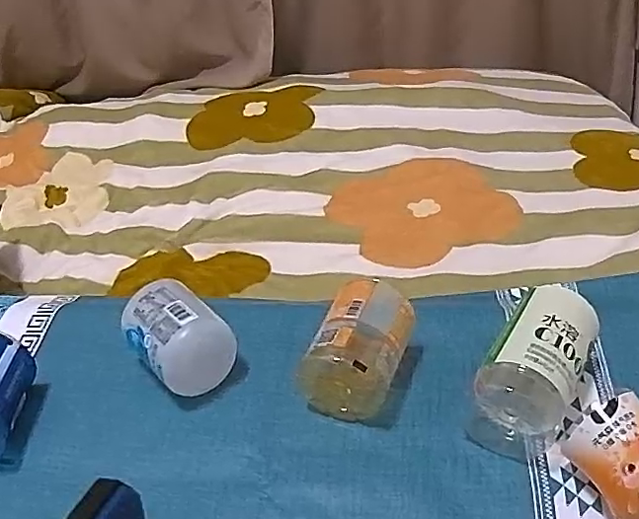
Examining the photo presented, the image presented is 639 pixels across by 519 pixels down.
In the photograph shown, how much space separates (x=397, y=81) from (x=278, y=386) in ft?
3.23

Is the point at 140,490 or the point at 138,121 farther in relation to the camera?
the point at 138,121

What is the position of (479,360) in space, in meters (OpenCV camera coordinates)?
(0.114, 0.072, 0.420)

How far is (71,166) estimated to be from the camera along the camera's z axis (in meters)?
1.15

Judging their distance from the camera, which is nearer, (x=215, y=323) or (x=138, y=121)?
(x=215, y=323)

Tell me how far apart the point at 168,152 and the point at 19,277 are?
379mm

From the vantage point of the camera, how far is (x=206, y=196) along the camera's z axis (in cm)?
99.4

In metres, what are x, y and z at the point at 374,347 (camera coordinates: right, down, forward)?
(0.034, 0.055, 0.372)

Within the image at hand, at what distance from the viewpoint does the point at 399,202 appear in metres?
0.92

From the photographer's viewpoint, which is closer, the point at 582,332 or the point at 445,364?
the point at 582,332

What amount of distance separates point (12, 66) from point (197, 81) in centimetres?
56.9

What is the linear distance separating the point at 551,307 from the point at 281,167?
28.25 inches

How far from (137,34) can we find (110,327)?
111.6cm

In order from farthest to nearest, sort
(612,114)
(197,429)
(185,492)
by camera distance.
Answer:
1. (612,114)
2. (197,429)
3. (185,492)

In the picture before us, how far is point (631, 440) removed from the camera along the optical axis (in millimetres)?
290

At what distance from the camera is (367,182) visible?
96.8 centimetres

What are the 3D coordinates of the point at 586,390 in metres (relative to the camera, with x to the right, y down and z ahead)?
(0.184, 0.090, 0.386)

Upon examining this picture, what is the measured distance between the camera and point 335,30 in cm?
141.6

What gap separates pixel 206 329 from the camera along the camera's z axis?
40.1cm

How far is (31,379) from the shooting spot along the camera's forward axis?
16.80 inches

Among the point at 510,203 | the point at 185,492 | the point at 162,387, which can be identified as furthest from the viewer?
the point at 510,203

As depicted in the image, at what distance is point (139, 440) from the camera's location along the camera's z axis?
0.40 m

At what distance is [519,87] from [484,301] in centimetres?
91.8
